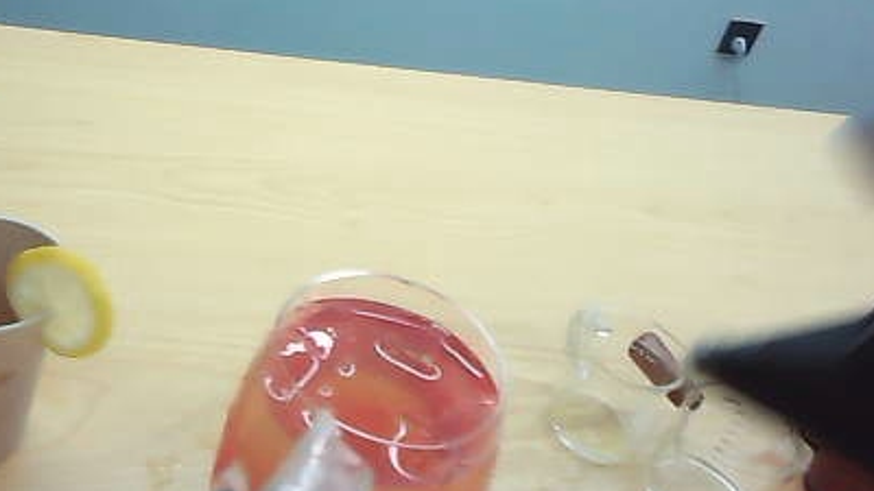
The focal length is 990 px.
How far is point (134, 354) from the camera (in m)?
0.513
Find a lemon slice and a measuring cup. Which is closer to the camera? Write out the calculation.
Lemon slice: pixel (55, 286), depth: about 39.0 cm
Measuring cup: pixel (717, 472), depth: about 54.1 cm
Comparison: 39.0 < 54.1
Closer to the camera: lemon slice
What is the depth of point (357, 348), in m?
0.278
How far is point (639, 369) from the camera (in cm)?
59.8
